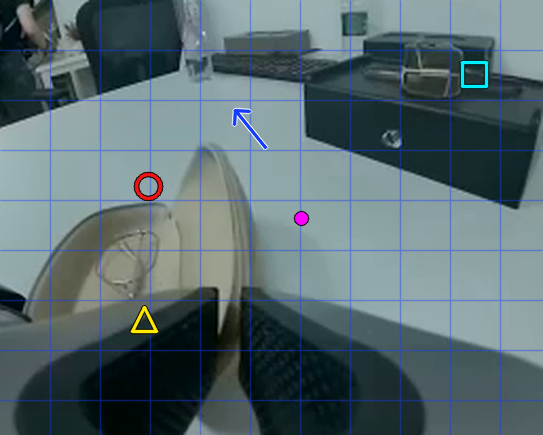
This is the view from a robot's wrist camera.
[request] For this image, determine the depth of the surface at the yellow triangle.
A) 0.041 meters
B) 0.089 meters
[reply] B
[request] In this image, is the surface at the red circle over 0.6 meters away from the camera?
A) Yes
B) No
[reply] B
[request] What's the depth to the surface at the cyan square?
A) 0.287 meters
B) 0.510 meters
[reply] A
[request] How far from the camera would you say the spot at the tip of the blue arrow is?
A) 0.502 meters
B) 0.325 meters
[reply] A
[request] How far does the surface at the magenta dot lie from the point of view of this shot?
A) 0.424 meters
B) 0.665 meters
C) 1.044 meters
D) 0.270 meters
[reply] D
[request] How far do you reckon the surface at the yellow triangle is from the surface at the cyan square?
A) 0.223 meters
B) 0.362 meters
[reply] B
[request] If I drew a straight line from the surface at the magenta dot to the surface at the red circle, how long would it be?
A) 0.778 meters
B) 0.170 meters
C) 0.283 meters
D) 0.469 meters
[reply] B
